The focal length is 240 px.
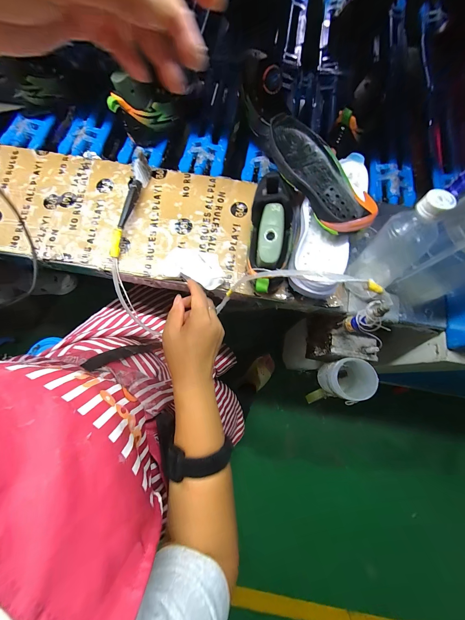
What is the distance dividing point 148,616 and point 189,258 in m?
0.391

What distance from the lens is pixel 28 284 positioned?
112.5 centimetres

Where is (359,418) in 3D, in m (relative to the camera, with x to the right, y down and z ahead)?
(0.575, 0.494, 1.089)

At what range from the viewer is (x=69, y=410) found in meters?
0.191

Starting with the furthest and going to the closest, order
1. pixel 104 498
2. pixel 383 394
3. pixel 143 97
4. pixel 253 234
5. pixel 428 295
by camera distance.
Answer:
pixel 383 394 → pixel 143 97 → pixel 428 295 → pixel 253 234 → pixel 104 498

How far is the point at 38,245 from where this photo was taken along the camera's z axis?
17.44 inches

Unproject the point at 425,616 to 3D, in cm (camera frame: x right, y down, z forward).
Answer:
(80.0, 126.9, 99.5)

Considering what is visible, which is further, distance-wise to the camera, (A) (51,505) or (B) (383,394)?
(B) (383,394)

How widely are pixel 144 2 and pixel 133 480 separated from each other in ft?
0.966

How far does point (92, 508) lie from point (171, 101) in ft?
2.232

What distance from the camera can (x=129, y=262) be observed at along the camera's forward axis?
1.421 ft

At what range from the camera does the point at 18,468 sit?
14.4cm

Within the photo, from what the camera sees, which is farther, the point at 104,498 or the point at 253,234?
the point at 253,234

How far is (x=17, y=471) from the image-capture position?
14.3 centimetres

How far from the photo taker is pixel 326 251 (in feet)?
1.366

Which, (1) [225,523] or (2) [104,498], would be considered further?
(1) [225,523]

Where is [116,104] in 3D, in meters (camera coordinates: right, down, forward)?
(-0.225, -0.398, 0.467)

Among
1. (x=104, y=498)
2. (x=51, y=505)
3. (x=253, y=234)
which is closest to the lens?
(x=51, y=505)

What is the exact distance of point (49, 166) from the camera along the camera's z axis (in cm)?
49.4

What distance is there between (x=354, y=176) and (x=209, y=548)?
0.586 meters

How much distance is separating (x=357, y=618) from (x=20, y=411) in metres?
1.545

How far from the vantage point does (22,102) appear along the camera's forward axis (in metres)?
0.548

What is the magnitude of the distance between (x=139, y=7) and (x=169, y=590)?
1.240ft
